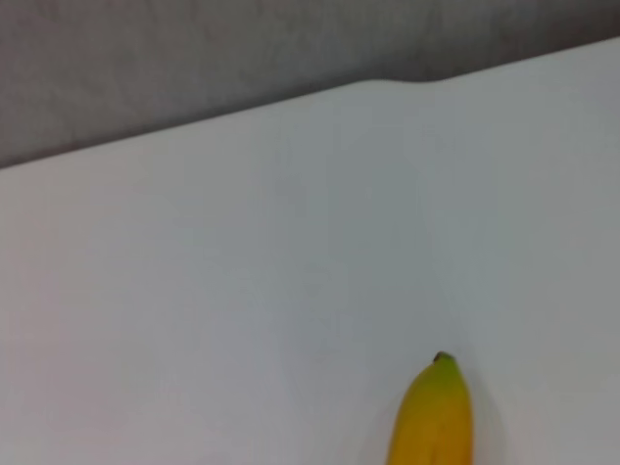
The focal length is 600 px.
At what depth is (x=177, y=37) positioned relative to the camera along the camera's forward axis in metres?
0.422

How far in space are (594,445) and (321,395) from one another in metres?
0.120

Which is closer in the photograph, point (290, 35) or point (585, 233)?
point (585, 233)

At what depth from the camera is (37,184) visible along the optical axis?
43.5 cm

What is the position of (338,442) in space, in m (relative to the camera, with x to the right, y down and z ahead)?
(0.013, 0.096, 0.273)

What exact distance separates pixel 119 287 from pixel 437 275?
18.8 centimetres

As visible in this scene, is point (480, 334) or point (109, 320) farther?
point (109, 320)

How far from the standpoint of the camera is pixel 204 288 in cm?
34.8

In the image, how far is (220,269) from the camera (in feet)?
1.164

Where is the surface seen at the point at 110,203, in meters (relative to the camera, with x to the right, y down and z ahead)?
(-0.137, -0.020, 0.410)

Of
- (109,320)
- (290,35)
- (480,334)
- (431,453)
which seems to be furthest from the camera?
(290,35)

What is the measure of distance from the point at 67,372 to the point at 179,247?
0.315 feet

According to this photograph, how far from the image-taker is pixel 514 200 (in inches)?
13.79

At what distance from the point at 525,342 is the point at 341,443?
10.1 centimetres

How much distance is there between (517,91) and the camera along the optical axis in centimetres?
41.3

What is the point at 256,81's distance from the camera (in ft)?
1.493

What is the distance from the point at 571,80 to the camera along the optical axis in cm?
41.0

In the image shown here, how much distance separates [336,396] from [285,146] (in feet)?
0.630

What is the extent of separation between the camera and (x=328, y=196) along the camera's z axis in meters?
0.379

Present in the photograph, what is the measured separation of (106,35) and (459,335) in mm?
306

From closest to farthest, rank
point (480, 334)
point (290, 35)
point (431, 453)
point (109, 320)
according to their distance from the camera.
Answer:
point (431, 453) → point (480, 334) → point (109, 320) → point (290, 35)

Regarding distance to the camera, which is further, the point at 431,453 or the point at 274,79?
the point at 274,79

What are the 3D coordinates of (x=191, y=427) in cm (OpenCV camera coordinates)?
(-5.8, 9.5, 29.2)
